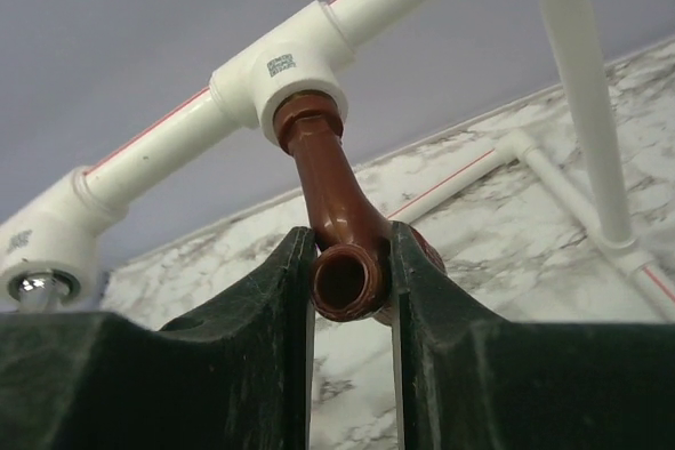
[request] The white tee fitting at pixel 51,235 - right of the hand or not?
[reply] No
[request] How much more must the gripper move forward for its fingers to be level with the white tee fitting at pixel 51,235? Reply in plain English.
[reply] It's 0.030m.
